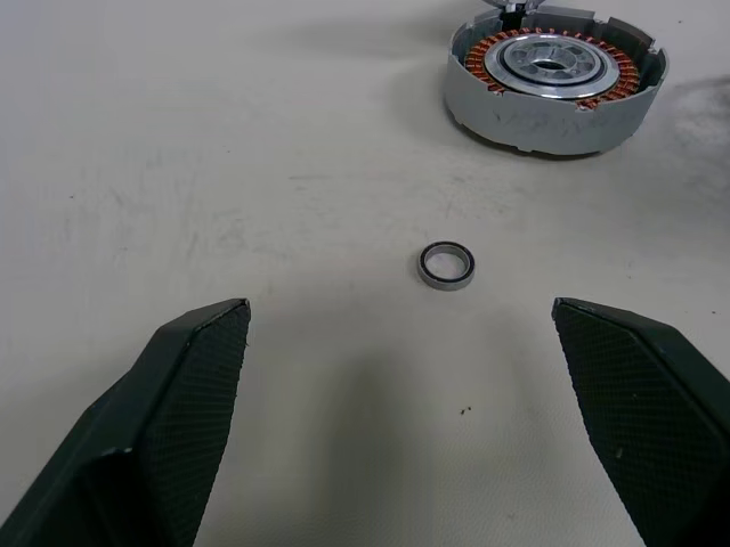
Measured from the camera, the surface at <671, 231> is 16.7 cm away.
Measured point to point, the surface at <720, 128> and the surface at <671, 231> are 8.1 cm apart.
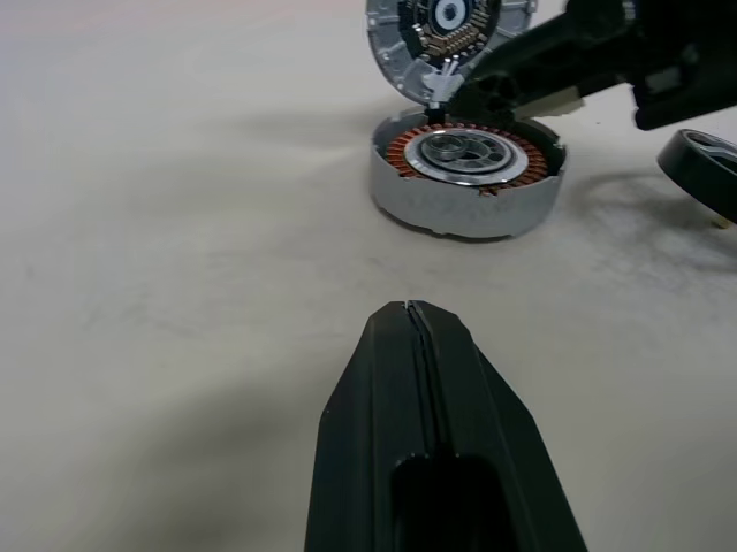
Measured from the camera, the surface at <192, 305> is 17.3 cm away.
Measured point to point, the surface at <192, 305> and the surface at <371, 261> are 7.3 cm apart.
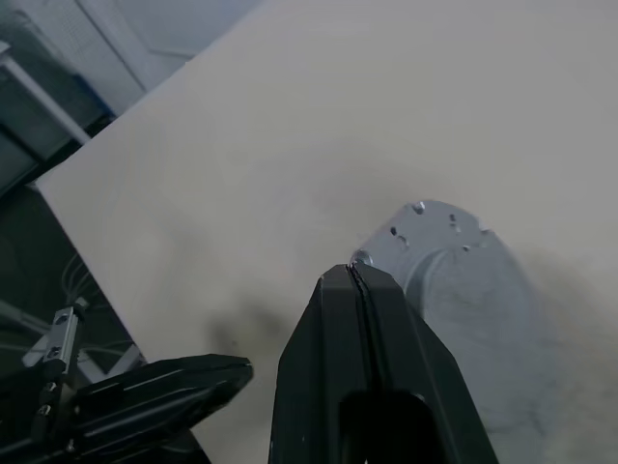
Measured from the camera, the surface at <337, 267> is 9.7 cm away.
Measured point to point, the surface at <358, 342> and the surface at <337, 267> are 3.3 cm apart.
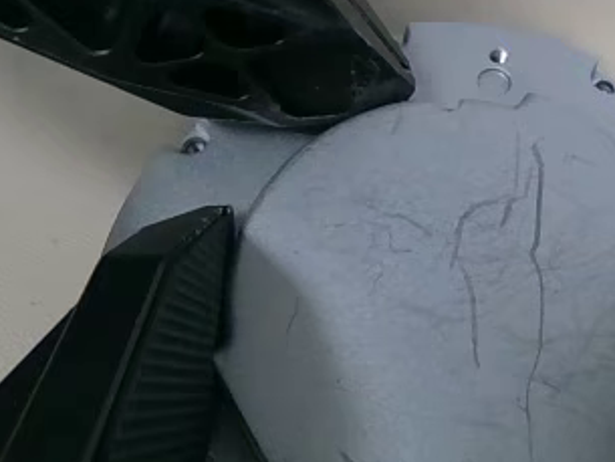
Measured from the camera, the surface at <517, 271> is 9.4 cm away.
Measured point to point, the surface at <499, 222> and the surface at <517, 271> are 0.6 cm apart.
